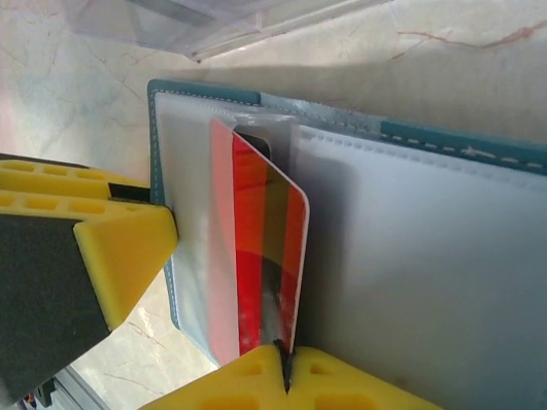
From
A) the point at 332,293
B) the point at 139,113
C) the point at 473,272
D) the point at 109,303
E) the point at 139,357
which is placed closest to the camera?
the point at 473,272

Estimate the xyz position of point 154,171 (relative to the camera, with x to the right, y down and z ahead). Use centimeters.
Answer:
(-4.3, -1.2, 14.5)

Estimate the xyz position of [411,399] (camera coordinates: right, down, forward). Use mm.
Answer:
(23, 32, 65)

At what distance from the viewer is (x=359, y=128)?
9.3 centimetres

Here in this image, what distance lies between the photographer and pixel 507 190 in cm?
6.6

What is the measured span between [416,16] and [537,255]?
0.053m

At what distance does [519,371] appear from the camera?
70mm

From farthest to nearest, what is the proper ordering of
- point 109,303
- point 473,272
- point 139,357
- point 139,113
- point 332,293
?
point 139,357
point 139,113
point 109,303
point 332,293
point 473,272

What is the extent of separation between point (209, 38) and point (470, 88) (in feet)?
0.258

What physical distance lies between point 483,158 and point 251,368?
0.060 m

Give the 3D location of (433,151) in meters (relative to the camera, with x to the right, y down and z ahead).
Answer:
(0.029, -0.010, 0.074)

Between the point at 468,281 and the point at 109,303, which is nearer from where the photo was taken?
the point at 468,281

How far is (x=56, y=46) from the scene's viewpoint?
19.2 cm

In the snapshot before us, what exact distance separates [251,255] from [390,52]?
5.7cm

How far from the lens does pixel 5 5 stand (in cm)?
21.7

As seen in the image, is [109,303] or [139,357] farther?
[139,357]

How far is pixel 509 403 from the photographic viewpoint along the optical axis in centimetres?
7.2

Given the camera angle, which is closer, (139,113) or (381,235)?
(381,235)

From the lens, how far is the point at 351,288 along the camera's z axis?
89 mm

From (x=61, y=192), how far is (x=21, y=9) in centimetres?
12.3

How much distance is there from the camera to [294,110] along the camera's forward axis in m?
0.106

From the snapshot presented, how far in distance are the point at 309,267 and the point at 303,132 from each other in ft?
0.105

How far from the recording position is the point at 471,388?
76mm
